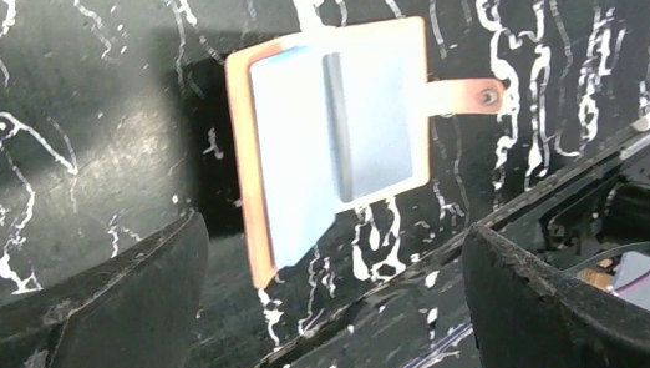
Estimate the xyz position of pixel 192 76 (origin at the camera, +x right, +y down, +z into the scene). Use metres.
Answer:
(-0.061, -0.050, 0.248)

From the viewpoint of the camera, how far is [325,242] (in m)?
0.320

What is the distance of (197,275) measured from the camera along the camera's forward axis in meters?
0.146

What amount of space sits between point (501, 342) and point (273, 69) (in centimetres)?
15.3

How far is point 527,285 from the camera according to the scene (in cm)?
9.7

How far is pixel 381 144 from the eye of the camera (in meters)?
0.310

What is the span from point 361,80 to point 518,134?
0.166 metres

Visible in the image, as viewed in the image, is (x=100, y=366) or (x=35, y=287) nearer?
(x=100, y=366)

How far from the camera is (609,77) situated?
0.455 m

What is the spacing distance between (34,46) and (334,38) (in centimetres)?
14.2

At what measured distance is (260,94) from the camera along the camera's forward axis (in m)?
0.220

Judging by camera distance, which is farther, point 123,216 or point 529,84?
point 529,84

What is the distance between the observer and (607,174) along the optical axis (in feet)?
1.604

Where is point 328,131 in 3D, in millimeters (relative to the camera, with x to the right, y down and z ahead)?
(2, -28, 284)

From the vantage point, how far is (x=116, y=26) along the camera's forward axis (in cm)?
22.4

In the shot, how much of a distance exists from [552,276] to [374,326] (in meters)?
0.277

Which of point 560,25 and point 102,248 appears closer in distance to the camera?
point 102,248

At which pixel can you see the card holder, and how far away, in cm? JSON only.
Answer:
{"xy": [338, 139], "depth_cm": 29.5}
